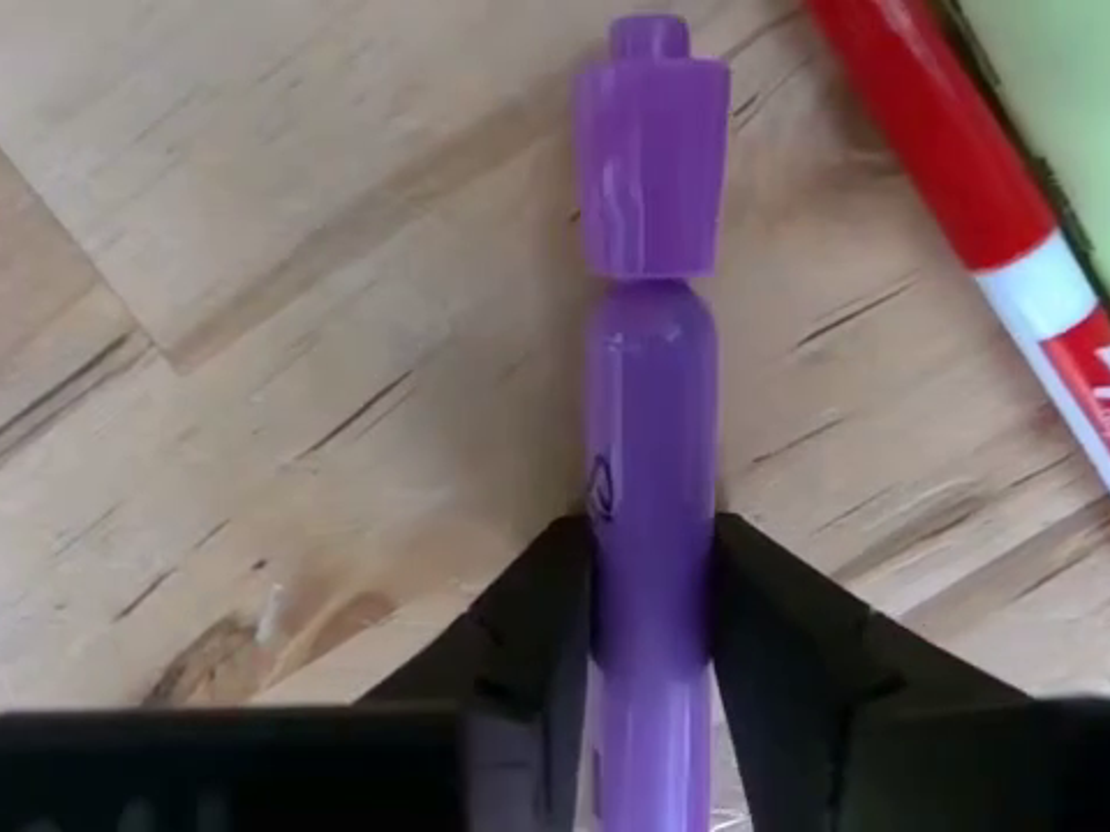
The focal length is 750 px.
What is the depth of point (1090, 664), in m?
0.109
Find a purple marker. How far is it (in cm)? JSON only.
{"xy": [650, 93], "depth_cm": 7.9}
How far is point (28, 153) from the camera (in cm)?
8.4
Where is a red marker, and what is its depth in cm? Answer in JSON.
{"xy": [914, 84], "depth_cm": 8.1}
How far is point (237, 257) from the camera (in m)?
0.088
